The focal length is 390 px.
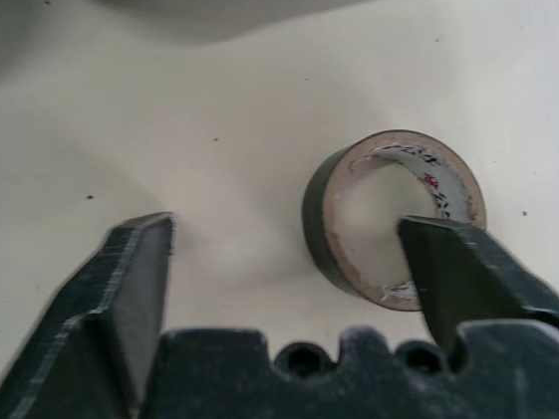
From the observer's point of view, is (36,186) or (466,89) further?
(466,89)

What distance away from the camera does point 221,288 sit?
0.360ft

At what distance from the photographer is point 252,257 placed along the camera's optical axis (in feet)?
0.37

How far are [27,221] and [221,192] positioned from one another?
5.1cm

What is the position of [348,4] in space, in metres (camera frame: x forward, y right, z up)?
(0.128, 0.022, 0.066)

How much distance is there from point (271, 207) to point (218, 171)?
0.060 ft

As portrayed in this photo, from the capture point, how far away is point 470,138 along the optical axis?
13.6cm

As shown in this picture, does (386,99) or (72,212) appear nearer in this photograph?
(72,212)

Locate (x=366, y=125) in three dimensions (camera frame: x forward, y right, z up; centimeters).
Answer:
(12.5, 2.7, 2.6)

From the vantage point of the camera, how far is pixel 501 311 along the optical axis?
0.223 ft

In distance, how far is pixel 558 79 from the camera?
0.494 feet

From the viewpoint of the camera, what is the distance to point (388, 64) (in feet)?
0.43

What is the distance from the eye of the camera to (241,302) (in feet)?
0.36

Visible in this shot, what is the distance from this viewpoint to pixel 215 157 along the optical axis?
11.2 centimetres

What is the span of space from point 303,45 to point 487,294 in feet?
0.29

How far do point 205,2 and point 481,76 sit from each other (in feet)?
0.32

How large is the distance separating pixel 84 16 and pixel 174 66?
2.7 centimetres

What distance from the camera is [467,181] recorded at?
0.12 meters

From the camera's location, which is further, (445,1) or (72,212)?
(445,1)

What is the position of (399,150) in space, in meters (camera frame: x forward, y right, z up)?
(0.119, 0.035, 0.017)

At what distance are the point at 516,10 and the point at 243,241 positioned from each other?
13.0 cm
